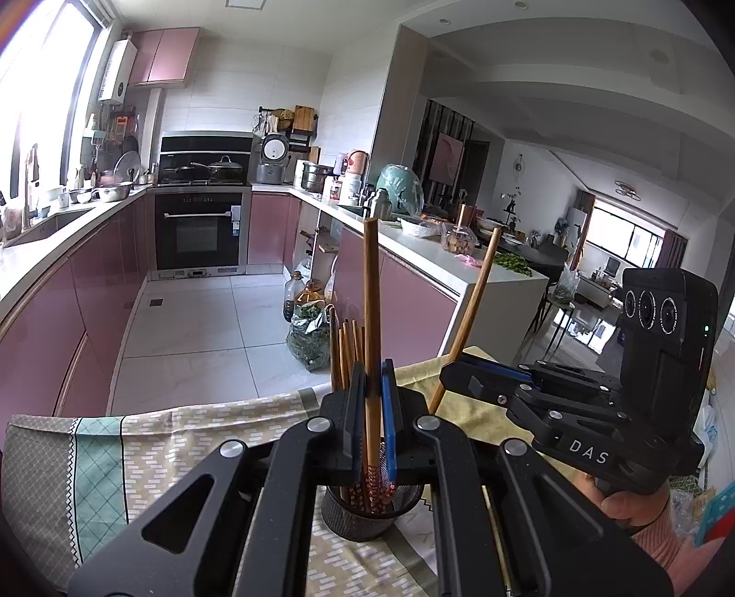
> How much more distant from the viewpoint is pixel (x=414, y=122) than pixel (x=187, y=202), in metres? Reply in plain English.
Close to 1.22 m.
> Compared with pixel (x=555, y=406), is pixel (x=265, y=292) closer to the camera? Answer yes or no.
no
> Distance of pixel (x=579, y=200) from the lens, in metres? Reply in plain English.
The camera is 5.04 m from pixel (x=579, y=200).
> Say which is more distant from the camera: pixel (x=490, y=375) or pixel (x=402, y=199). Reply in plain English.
Pixel (x=402, y=199) is the more distant one.
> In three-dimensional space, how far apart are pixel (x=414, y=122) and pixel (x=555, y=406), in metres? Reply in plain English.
Approximately 3.68 m.
